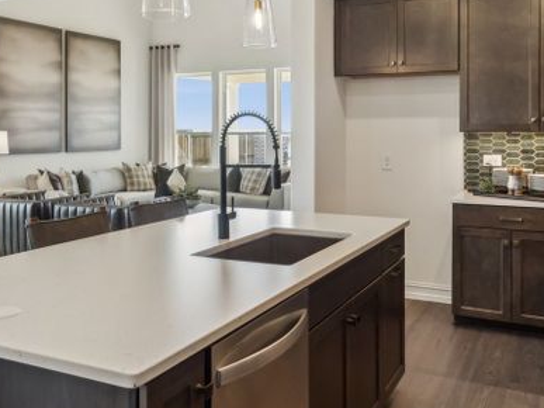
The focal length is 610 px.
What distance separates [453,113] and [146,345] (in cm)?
385

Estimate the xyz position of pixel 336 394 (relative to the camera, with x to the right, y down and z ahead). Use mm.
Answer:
(232, 678, 2333)

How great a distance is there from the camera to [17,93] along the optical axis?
739 cm

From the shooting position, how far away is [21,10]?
735 centimetres

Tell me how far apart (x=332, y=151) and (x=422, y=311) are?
4.45 ft

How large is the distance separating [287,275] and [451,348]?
2333 millimetres

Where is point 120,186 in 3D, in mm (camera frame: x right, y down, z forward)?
(-2144, -274, 8540)

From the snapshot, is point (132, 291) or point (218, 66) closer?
point (132, 291)

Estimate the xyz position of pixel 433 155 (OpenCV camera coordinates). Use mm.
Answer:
(1258, -396, 4770)

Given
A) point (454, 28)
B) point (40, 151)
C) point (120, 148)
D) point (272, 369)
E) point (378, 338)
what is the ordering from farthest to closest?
1. point (120, 148)
2. point (40, 151)
3. point (454, 28)
4. point (378, 338)
5. point (272, 369)

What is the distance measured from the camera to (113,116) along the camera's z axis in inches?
353

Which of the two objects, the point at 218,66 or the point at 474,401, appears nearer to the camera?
the point at 474,401

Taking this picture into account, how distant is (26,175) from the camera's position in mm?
7617

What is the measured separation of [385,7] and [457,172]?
1.38 metres

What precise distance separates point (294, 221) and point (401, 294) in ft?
2.17

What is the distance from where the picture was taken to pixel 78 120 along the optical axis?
833cm

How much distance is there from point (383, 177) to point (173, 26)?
238 inches

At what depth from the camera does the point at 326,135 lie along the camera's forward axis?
4578 millimetres

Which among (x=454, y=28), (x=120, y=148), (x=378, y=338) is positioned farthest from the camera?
(x=120, y=148)

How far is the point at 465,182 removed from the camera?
4707 mm

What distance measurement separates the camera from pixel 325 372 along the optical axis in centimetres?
221

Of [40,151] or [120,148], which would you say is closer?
[40,151]

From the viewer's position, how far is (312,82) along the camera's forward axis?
14.3 feet
